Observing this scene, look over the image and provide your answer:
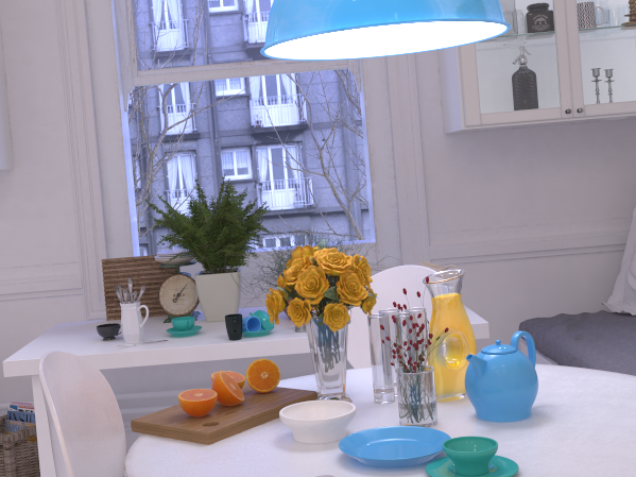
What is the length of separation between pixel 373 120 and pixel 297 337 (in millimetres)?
1315

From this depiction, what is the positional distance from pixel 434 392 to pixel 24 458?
6.97ft

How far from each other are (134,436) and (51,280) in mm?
737

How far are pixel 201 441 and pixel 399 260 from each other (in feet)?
7.44

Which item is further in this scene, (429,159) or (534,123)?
(429,159)

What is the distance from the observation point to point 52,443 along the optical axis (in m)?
1.57

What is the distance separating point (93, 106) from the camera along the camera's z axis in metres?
3.87

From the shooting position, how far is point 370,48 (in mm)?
2418

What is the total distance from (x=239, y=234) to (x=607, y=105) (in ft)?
4.76

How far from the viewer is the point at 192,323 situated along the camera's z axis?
312cm

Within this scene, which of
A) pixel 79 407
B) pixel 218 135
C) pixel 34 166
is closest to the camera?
pixel 79 407

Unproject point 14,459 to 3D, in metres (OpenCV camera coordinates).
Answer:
(-1.10, 0.80, 3.38)

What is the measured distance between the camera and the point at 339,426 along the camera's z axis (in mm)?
1756

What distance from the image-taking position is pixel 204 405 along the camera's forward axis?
1.90m

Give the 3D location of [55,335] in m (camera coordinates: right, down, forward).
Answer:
(-0.94, 0.35, 3.34)

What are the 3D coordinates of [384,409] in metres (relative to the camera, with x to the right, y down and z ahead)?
(0.14, 0.35, 1.97)

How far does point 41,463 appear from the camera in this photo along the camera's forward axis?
296 cm

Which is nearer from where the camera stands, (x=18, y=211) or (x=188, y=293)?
(x=188, y=293)

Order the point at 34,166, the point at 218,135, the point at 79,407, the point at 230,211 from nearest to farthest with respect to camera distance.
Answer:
the point at 79,407, the point at 230,211, the point at 34,166, the point at 218,135

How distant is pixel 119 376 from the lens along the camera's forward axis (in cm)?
394

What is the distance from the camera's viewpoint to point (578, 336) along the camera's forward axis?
3.30 m

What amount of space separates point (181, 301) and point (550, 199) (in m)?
1.60

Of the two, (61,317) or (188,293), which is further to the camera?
(61,317)
